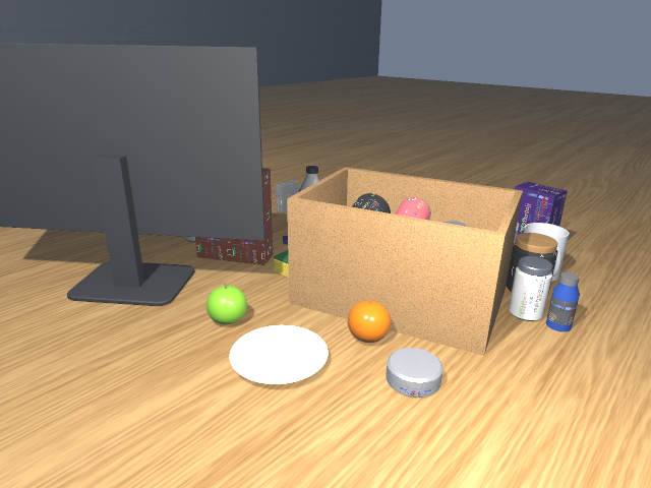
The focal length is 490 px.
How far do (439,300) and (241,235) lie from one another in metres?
0.403

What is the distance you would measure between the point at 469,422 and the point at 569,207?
3.576 feet

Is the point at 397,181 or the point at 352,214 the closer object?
the point at 352,214

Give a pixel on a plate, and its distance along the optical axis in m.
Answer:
[279, 354], 0.819 m

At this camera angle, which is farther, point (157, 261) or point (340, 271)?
point (157, 261)

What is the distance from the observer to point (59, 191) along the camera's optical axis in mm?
974

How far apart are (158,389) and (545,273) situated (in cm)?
68.9

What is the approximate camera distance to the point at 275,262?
1093 mm

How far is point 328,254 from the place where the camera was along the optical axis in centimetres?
89.6

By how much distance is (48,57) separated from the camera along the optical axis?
872 mm

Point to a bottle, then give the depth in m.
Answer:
[564,303], 0.877 m

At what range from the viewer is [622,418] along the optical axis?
27.45 inches

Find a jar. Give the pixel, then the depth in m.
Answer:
[530,288], 0.899 m

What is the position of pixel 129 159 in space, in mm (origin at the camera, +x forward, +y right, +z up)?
(932, -373, 162)

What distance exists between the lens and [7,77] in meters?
0.894

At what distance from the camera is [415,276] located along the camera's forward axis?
83.2 centimetres

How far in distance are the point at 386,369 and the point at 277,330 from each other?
20.4 centimetres

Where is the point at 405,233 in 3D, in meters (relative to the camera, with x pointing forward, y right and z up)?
(0.813, 0.133, 0.018)

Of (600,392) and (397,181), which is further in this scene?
(397,181)

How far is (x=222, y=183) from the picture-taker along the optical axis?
0.932 m

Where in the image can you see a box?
[284,193]
